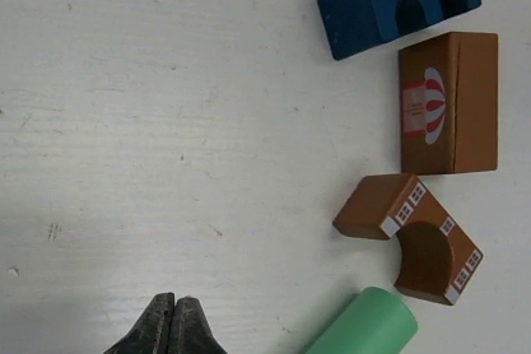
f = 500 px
Query: What does the box seen at (450, 71) measure lengthwise?
A: 123mm
B: 27mm
C: 13mm
D: 58mm
Result: D
Query: Tell me the distance between the camera and the arch seen at (410, 14).
A: 943mm
B: 341mm
C: 205mm
D: 567mm
Result: C
Query: Please report the distance between the lens and the box seen at (450, 71).
A: 142mm
B: 312mm
C: 462mm
D: 210mm
Result: D
